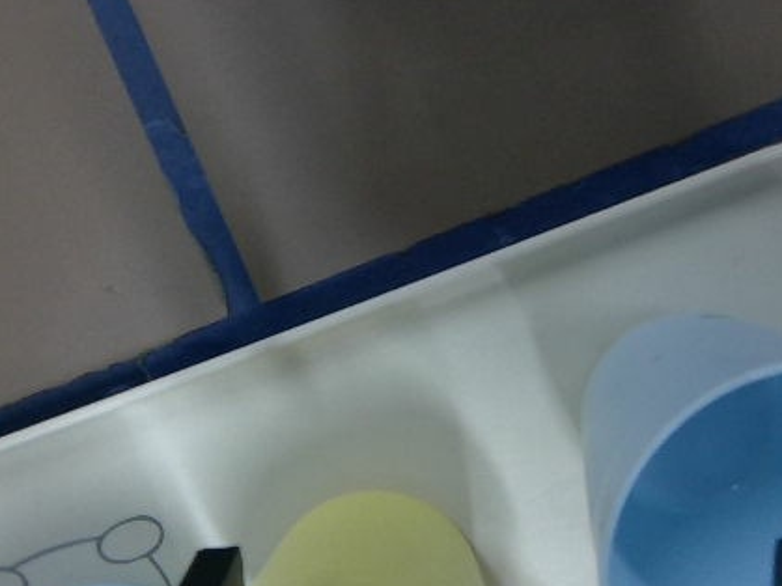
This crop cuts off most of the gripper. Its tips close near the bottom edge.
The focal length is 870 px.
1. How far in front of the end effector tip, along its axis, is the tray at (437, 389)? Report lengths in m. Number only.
0.072
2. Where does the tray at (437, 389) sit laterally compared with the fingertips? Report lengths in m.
left: 0.013
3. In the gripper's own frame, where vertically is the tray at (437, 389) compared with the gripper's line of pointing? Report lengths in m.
up: 0.013
